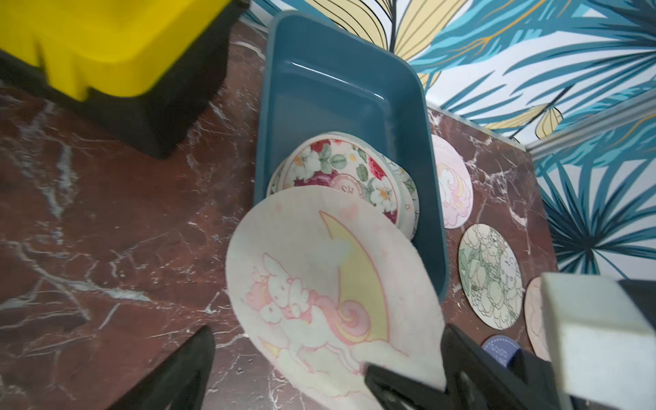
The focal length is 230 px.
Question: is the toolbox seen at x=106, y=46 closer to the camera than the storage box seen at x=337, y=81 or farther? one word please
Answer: closer

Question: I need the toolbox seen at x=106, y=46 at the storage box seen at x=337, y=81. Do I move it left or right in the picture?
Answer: right

